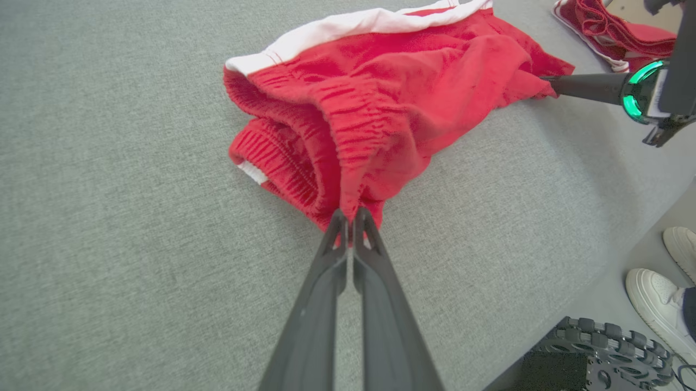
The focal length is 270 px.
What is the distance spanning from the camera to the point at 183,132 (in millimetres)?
149

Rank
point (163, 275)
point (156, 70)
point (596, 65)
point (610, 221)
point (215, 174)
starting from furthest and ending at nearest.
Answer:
point (596, 65) > point (610, 221) > point (156, 70) > point (215, 174) > point (163, 275)

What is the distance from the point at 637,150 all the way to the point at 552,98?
128mm

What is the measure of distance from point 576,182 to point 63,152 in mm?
358

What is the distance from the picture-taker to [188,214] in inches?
5.24

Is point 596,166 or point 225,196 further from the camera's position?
point 596,166

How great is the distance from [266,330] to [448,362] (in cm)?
10.1

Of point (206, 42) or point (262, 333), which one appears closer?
point (262, 333)

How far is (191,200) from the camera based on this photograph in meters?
0.14

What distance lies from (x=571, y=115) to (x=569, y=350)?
0.36m

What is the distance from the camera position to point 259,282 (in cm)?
13.0

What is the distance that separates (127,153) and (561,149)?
32.2cm

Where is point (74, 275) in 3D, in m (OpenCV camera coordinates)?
(-0.123, 0.040, 0.112)

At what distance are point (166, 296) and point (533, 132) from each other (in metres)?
0.28

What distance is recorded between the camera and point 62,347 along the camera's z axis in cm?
10.3

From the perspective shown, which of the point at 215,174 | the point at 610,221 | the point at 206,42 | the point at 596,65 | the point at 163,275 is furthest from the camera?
the point at 596,65

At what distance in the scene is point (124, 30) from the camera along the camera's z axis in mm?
179

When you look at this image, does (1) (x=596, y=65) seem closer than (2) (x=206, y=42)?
No

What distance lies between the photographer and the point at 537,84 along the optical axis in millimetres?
216

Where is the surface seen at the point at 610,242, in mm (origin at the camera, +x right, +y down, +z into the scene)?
(230, 48, 219)

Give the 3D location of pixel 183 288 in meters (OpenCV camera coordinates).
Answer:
(-0.077, 0.047, 0.121)

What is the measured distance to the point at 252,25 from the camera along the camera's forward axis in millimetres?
202

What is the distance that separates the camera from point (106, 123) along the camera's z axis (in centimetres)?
14.3
